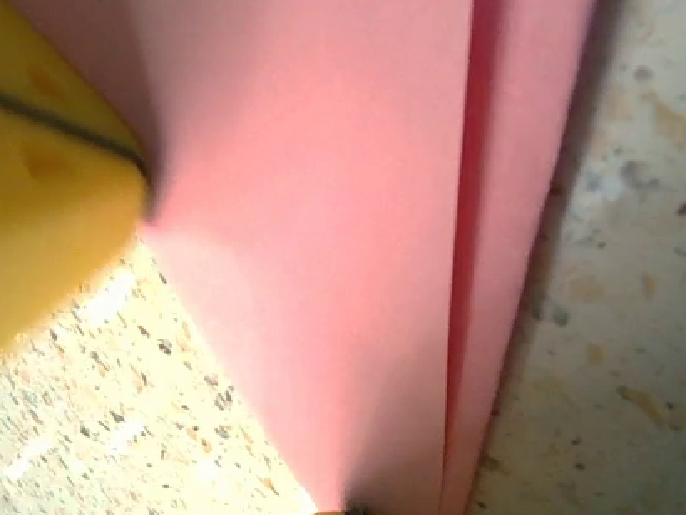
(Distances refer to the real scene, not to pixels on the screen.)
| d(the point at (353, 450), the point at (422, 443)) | 1.2 cm |
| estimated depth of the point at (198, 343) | 9.7 cm |
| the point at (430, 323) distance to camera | 6.8 cm |
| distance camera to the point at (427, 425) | 7.4 cm |
